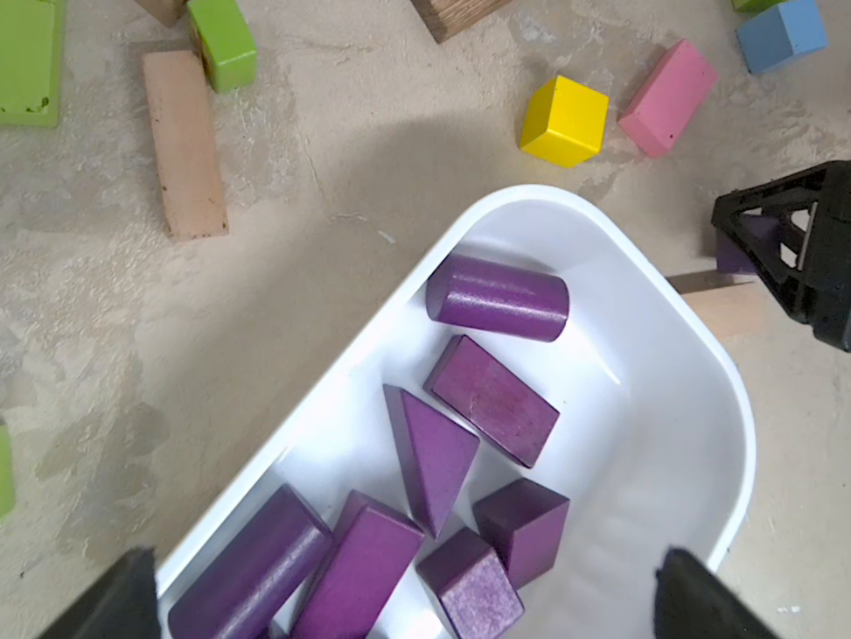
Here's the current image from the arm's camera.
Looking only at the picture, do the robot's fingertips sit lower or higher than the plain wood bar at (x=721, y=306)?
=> Lower
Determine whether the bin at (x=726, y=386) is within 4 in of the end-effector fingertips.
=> No
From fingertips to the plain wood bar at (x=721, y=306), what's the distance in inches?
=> About 10.5 in
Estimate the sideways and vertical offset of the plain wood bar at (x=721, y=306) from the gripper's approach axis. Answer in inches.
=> Right: 6.4 in, then down: 3.1 in
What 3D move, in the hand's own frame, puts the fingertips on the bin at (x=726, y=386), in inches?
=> Right: 5.2 in, then down: 2.9 in, then forward: 5.2 in
